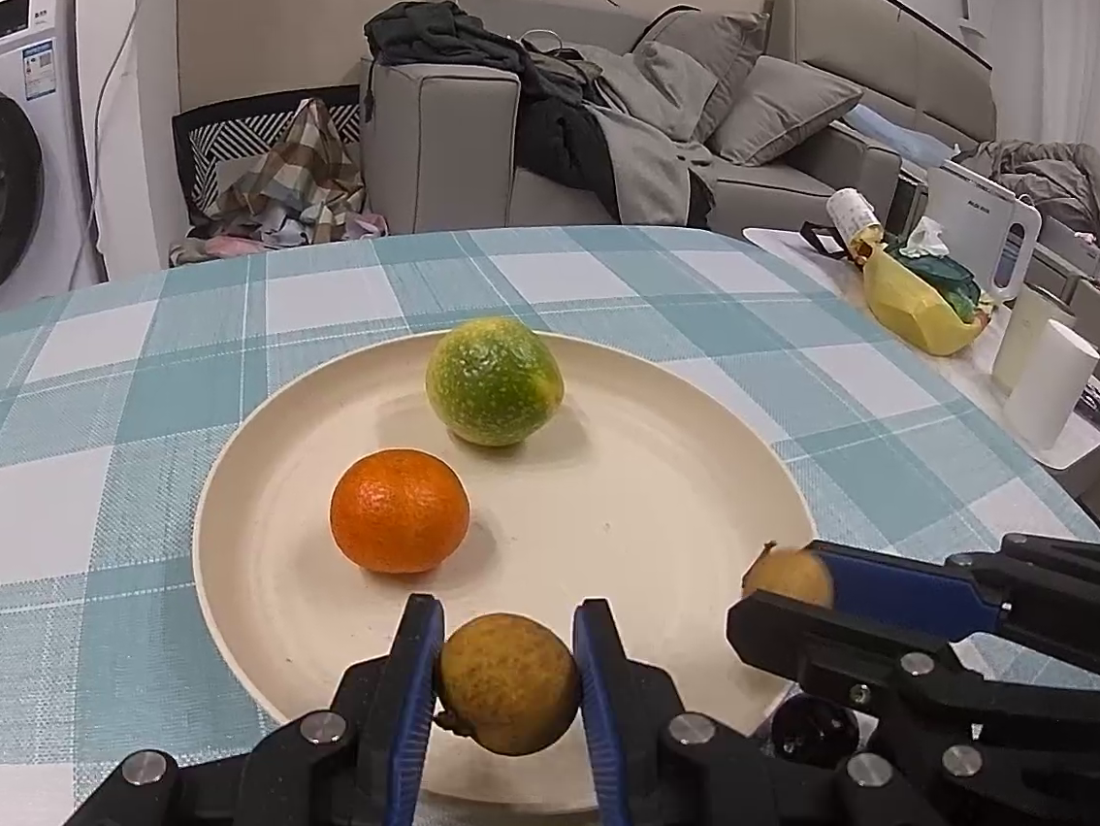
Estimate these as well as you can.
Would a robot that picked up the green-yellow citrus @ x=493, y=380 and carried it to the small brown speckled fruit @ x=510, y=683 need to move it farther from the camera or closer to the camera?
closer
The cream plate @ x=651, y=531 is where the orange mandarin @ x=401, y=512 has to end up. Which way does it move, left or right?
right
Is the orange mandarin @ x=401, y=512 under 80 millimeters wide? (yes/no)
yes
